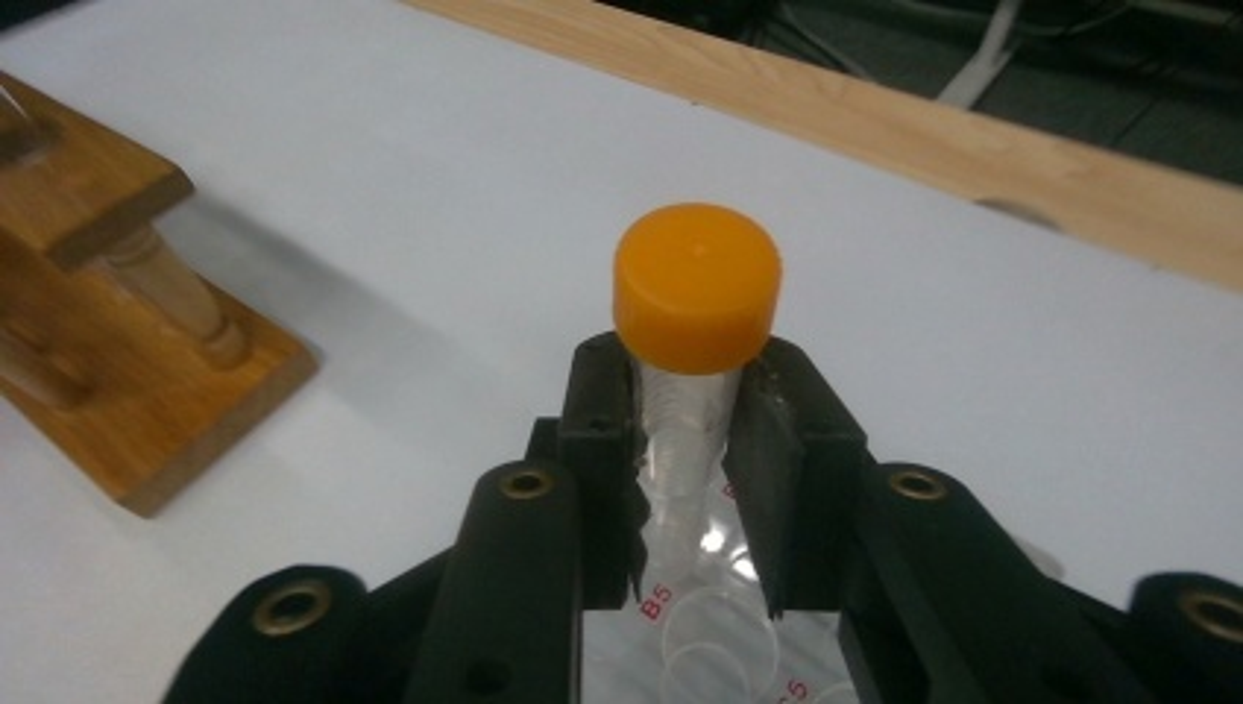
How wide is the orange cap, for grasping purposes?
approx. 0.6 inches
